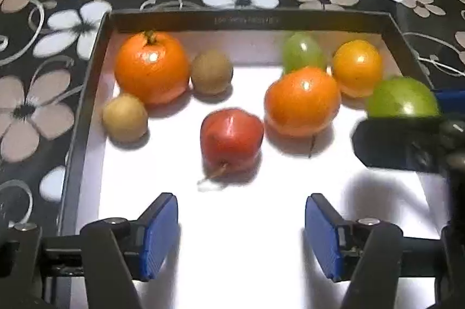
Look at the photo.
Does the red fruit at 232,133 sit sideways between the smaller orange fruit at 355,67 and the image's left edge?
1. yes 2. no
1

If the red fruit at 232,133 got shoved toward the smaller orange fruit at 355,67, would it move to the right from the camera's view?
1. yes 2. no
1

